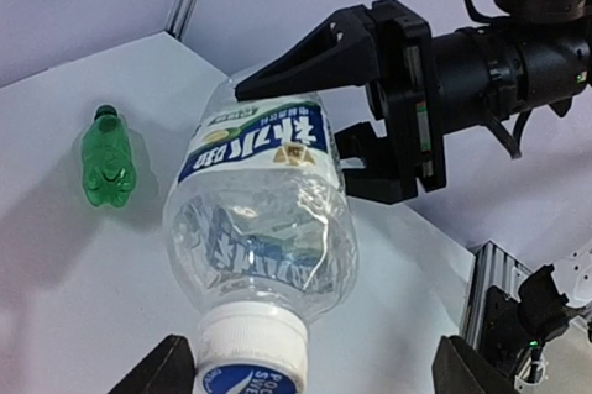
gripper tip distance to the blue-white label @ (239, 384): 20 millimeters
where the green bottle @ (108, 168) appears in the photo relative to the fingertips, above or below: above
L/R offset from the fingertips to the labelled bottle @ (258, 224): left: 17 millimeters
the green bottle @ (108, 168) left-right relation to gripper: left
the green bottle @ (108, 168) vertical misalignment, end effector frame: down: 104 millimeters
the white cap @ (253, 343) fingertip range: 15 millimeters
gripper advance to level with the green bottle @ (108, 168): 289 millimeters
